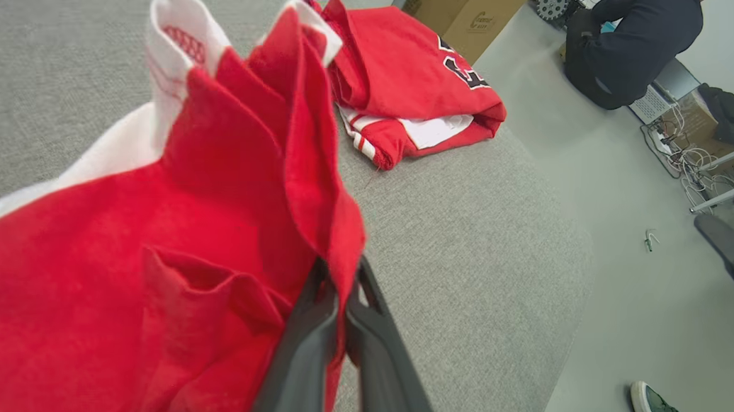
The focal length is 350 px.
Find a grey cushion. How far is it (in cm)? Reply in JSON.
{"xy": [10, 76], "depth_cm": 16.2}
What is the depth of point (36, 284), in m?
0.131
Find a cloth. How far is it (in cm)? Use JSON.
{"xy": [83, 310], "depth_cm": 13.7}
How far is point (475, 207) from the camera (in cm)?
28.0
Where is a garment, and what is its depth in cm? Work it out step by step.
Pixel: (631, 52)
Edges: (584, 49), (684, 49)
Span in the image = 684 - 584 = 100 px
Real span: about 40.3 cm
Distance from the camera = focal length * real span / span in the image = 350 * 40.3 / 100 = 141.0 cm
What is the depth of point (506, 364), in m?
0.227
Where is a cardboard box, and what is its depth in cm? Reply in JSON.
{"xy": [467, 22], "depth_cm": 89.9}
